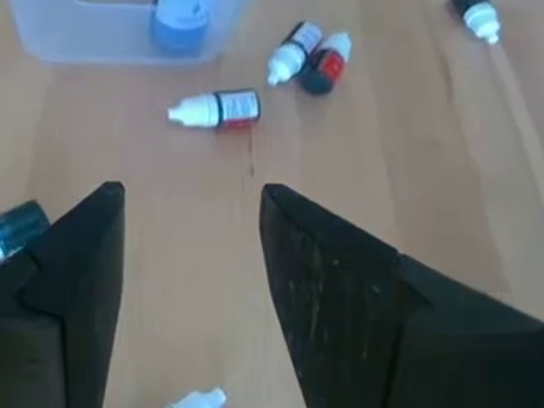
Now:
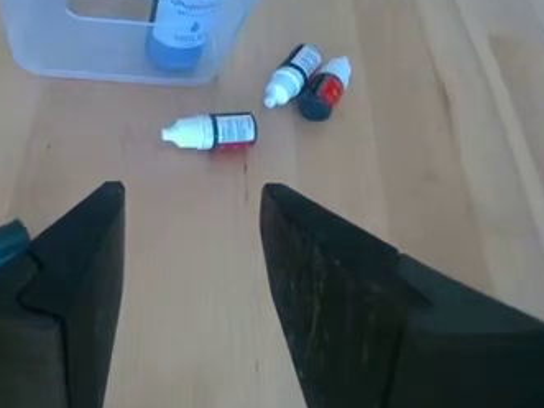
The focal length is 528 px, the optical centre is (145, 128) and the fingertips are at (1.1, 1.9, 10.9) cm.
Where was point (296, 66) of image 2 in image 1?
[297, 43]
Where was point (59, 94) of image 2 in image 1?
[69, 79]
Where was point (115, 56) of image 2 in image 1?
[121, 40]
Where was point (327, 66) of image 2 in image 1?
[328, 42]
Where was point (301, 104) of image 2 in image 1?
[303, 80]
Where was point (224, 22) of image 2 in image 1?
[224, 2]
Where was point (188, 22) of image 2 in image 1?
[189, 3]
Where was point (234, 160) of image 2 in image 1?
[239, 136]
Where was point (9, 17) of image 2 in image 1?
[17, 7]
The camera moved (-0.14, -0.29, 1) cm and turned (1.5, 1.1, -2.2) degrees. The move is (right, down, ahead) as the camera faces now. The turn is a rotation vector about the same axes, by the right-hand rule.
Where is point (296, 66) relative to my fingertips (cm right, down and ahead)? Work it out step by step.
Match in image 1: (297, 43)
Lens distortion: small
With the camera's turn undone = (297, 43) rotated by (-1.5, -1.1, 2.2) degrees = (288, 63)
Disparity in x = 288 - 296 = -8 px, too small to triangulate
Depth by eye ≈ 30.0 cm
Right of the camera = (x - centre x) · depth / focal length = (296 - 145) · 30.0 / 528 = 8.6 cm
Down from the camera = (y - centre y) · depth / focal length = (66 - 128) · 30.0 / 528 = -3.5 cm
Offset = (right, down, depth) - fingertips = (8.6, -3.5, 30.0) - (1.1, 1.9, 10.9) = (7.5, -5.4, 19.1) cm
Between the fingers? no
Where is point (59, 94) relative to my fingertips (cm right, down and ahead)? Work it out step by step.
Match in image 1: (69, 79)
Lens distortion: small
With the camera's turn undone = (69, 79) rotated by (-1.5, -1.1, 2.2) degrees = (60, 90)
Disparity in y = 90 - 94 = -4 px, too small to triangulate
Depth by eye ≈ 29.3 cm
Right of the camera = (x - centre x) · depth / focal length = (59 - 145) · 29.3 / 528 = -4.8 cm
Down from the camera = (y - centre y) · depth / focal length = (94 - 128) · 29.3 / 528 = -1.9 cm
Offset = (right, down, depth) - fingertips = (-4.8, -1.9, 29.3) - (1.1, 1.9, 10.9) = (-5.9, -3.8, 18.4) cm
Between the fingers? no
